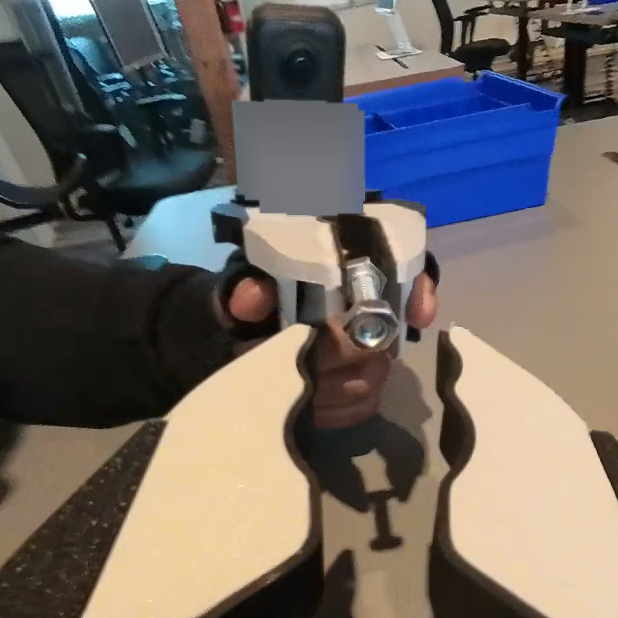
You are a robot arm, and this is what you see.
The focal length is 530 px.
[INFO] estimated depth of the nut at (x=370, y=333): 5.8 inches
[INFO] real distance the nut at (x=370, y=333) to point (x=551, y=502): 3.2 inches
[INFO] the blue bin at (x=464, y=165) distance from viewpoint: 19.9 inches
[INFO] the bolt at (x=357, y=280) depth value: 6.2 inches
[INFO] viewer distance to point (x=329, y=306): 6.7 inches
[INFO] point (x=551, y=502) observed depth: 2.8 inches
